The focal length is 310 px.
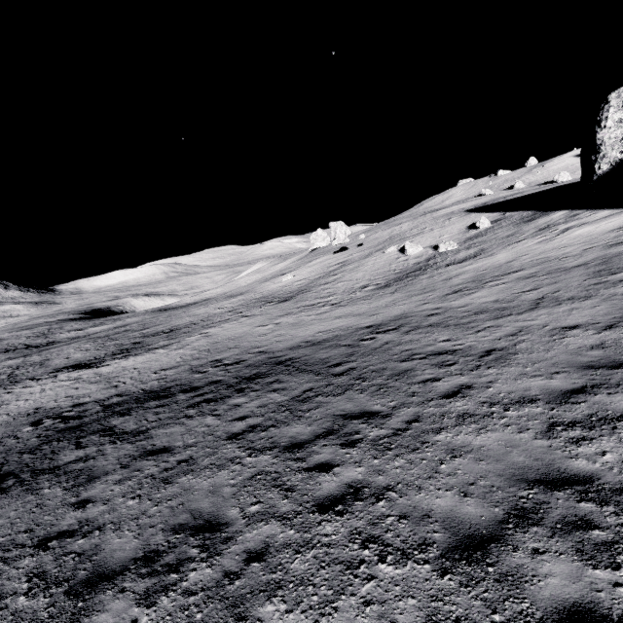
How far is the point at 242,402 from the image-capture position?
36.0 feet

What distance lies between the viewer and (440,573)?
381 centimetres

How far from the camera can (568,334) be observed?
895 cm

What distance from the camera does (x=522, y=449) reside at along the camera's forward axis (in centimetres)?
539

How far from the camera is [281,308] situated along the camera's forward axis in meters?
30.5

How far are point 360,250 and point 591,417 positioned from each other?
43827mm

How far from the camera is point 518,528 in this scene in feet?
13.5

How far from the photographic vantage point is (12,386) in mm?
25703

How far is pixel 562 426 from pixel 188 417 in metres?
10.4

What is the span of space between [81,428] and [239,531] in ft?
35.8

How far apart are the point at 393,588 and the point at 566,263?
16.9 metres

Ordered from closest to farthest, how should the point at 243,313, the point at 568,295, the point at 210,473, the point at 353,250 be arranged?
the point at 210,473 < the point at 568,295 < the point at 243,313 < the point at 353,250

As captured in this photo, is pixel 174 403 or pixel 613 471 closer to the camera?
pixel 613 471

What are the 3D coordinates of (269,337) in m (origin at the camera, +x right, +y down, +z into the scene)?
(-2.78, 1.70, 20.48)

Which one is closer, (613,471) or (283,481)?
(613,471)

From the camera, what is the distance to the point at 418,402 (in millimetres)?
7773

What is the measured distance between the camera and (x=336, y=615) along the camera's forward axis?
3.66 metres

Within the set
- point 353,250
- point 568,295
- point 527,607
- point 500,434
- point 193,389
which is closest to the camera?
point 527,607

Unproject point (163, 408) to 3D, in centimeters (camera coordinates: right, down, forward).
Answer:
(-597, 390, 1253)

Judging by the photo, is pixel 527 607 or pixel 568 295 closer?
pixel 527 607

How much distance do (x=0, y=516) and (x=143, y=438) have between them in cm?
341

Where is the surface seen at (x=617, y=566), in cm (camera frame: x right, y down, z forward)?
(336, 280, 342)

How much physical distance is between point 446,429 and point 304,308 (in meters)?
21.2
